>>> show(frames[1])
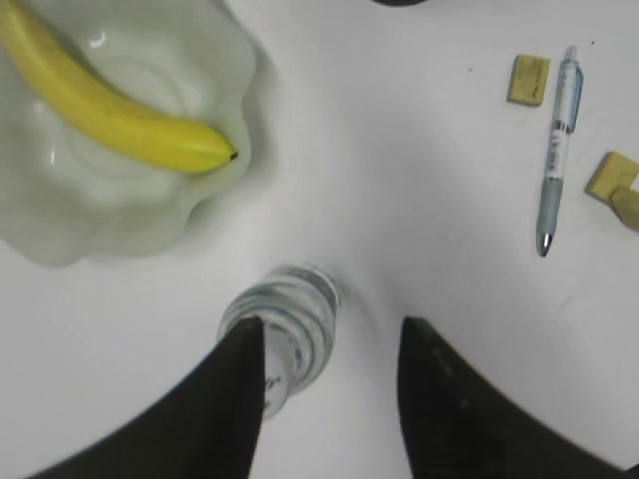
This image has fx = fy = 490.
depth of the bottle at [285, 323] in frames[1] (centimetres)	21.5
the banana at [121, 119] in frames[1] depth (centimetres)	31.4
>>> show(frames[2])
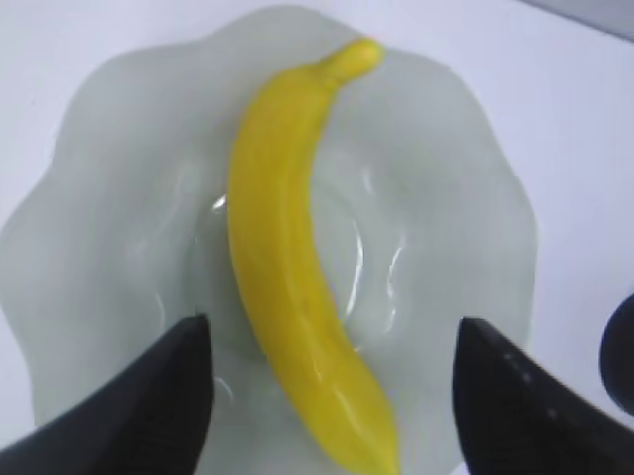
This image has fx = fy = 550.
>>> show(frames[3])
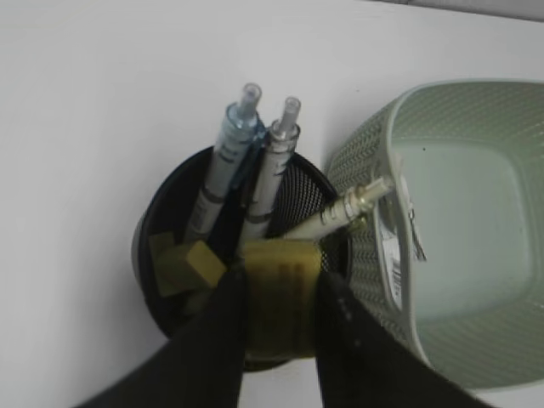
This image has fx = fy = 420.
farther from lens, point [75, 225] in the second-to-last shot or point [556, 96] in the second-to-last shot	point [556, 96] in the second-to-last shot
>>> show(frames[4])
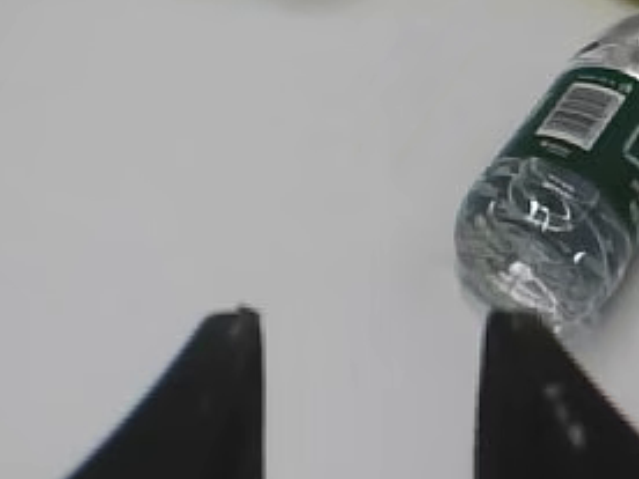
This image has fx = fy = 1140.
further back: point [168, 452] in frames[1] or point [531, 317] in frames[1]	point [531, 317] in frames[1]
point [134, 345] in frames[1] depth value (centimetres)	35.7
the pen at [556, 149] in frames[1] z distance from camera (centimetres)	33.8
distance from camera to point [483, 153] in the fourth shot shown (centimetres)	45.3
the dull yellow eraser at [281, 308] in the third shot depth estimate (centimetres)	11.2
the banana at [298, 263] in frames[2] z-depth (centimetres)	24.2
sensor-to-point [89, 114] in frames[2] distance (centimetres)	20.0
